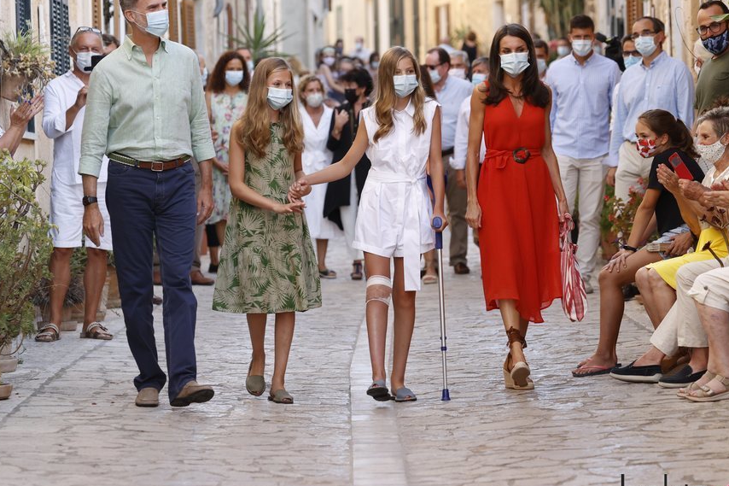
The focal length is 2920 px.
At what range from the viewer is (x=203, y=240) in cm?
3003

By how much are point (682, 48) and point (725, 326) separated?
663 inches

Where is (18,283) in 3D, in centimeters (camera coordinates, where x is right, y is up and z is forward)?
(-178, -21, 1502)

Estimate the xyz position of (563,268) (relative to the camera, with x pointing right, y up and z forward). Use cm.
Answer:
(109, -14, 1600)

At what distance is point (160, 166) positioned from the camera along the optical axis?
14708 mm

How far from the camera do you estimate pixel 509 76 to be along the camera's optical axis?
1618cm

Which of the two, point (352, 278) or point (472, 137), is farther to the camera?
point (352, 278)

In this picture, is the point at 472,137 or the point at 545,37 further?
the point at 545,37

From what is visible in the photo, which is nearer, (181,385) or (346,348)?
(181,385)

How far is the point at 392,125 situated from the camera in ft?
50.5

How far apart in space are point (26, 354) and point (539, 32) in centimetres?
6070

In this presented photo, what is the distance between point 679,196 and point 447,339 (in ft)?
14.2

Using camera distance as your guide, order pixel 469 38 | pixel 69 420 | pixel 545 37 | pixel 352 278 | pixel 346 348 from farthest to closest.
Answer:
pixel 545 37, pixel 469 38, pixel 352 278, pixel 346 348, pixel 69 420

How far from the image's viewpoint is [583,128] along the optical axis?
24.0m

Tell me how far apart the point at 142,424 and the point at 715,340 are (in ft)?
9.27

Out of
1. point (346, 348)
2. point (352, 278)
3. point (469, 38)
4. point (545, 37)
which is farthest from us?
point (545, 37)

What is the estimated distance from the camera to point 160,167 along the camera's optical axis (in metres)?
14.7

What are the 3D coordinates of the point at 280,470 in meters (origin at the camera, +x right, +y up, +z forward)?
(-0.35, -0.94, 12.05)

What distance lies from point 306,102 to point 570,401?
13.2 m

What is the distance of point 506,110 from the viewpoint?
16.0 m

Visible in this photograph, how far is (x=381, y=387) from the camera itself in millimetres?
14916

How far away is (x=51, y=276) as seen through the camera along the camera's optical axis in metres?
15.7

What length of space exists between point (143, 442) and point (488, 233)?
3.50 metres
